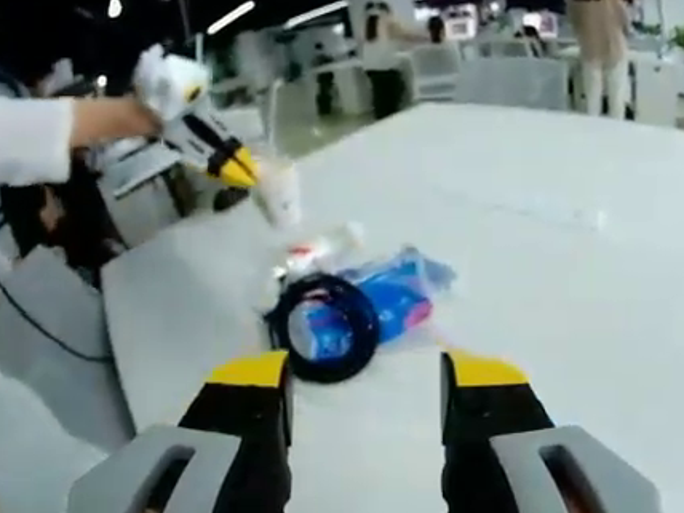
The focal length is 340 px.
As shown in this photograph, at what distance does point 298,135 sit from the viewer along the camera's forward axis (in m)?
4.16

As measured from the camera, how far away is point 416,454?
235 mm

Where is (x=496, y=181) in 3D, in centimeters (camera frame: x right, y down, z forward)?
(27.7, -12.9, 55.4)

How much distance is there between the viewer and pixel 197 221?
0.71m

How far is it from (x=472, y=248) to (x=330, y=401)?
0.27 m

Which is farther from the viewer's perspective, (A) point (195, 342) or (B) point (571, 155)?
(B) point (571, 155)

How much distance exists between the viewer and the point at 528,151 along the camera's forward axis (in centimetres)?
62.6

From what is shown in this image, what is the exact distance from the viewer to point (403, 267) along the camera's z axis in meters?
0.35

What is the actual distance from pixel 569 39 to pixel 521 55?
85.3 cm

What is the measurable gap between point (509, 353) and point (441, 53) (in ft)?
9.98

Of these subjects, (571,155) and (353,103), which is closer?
(571,155)

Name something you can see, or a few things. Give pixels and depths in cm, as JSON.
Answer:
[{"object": "cup", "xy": [278, 194], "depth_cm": 40.1}]

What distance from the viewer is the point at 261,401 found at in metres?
0.08

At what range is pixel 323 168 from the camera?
79.9 cm

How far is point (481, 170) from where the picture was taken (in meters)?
0.60

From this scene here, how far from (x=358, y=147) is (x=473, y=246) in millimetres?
549

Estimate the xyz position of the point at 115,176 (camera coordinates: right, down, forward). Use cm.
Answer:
(-57.0, -17.4, 69.5)

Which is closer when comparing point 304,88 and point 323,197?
point 323,197
